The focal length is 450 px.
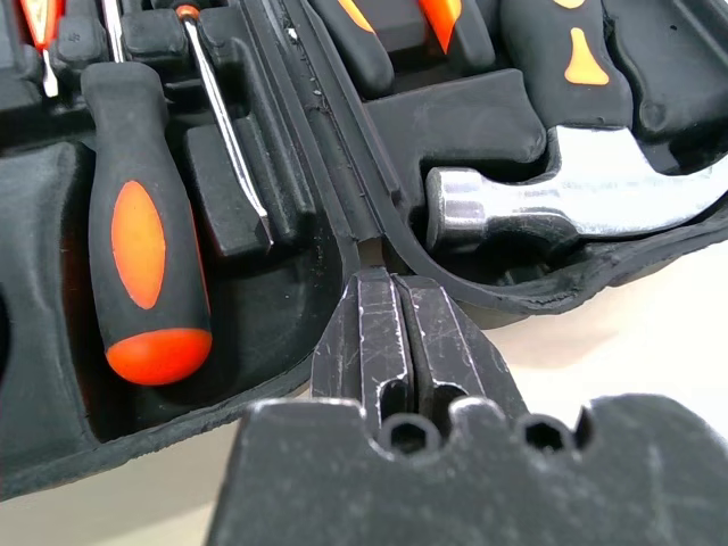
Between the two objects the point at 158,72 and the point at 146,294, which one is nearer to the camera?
the point at 146,294

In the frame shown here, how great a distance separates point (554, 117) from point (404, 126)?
4.8 cm

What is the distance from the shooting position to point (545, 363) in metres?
0.129

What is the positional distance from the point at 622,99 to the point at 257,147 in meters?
0.113

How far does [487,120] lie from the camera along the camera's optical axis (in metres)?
0.130

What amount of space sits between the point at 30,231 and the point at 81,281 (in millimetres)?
17

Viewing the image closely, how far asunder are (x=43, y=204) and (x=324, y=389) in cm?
9.4

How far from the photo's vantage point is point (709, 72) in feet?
0.482

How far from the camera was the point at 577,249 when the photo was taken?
12.7 cm

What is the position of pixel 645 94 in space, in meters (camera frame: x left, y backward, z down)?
(-0.090, -0.142, -0.055)

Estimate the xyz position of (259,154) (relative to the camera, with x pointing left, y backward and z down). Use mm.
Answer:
(29, -129, -33)

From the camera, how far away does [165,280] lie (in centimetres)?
10.6

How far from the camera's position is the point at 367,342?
0.070 m

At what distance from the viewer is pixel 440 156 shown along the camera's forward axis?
125 millimetres

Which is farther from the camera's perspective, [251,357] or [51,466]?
[251,357]

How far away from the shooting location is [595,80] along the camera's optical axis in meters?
0.141

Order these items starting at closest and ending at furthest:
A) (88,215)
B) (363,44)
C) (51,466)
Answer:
(51,466) → (88,215) → (363,44)

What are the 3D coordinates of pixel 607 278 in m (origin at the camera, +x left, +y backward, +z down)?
(-0.060, -0.110, 0.002)

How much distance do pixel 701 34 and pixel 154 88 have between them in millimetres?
178

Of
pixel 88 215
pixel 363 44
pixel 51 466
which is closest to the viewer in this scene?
pixel 51 466

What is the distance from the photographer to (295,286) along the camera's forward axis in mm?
127

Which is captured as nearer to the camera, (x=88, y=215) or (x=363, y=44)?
(x=88, y=215)

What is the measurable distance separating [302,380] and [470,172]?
7.0 cm
